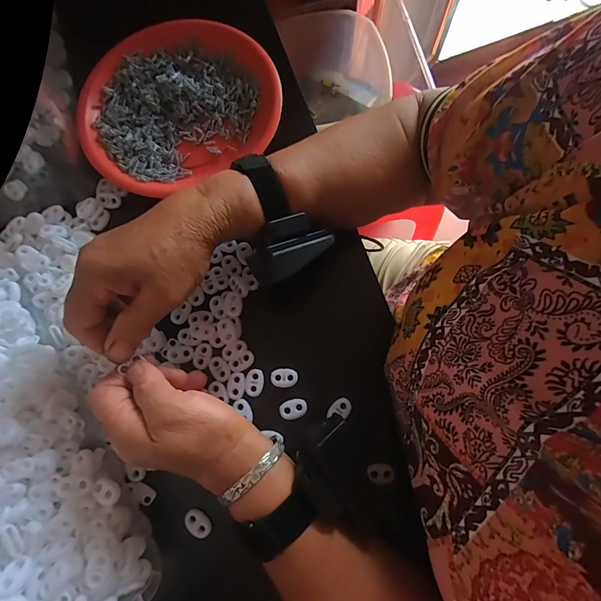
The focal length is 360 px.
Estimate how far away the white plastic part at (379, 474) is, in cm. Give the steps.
Edges: (367, 474), (394, 474)
True size ≈ 2.2 cm
Size in the image = 394 − 367 = 27 px
Distance from the camera = focal length × true size / size in the image = 360 × 2.2 / 27 = 29.3 cm
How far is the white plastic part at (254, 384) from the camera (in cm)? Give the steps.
Edges: (256, 368), (253, 397)
True size ≈ 2.4 cm
Size in the image = √((256 − 253)² + (397 − 368)²) = 29 px
Distance from the camera = focal length × true size / size in the image = 360 × 2.4 / 29 = 29.8 cm
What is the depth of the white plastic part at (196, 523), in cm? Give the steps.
Edges: (198, 508), (198, 539)
True size ≈ 2.4 cm
Size in the image = 539 − 508 = 31 px
Distance from the camera = focal length × true size / size in the image = 360 × 2.4 / 31 = 27.9 cm
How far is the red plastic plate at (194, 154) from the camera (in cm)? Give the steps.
Edges: (76, 108), (281, 108)
True size ≈ 20.2 cm
Size in the image = 281 − 76 = 205 px
Distance from the camera = focal length × true size / size in the image = 360 × 20.2 / 205 = 35.5 cm
